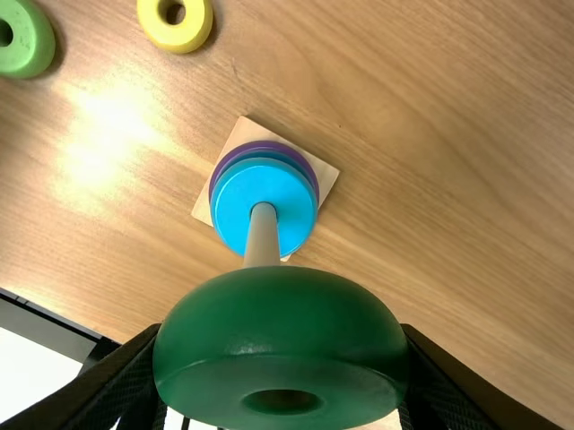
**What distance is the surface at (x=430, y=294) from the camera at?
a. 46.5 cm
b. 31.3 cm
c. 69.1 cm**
b.

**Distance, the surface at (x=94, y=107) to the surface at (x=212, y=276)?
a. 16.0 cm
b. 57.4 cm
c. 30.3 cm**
a.

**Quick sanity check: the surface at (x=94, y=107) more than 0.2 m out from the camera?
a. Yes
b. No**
a.

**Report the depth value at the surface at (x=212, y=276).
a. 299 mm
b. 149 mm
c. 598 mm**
a.

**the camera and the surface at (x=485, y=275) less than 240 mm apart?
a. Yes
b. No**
b.

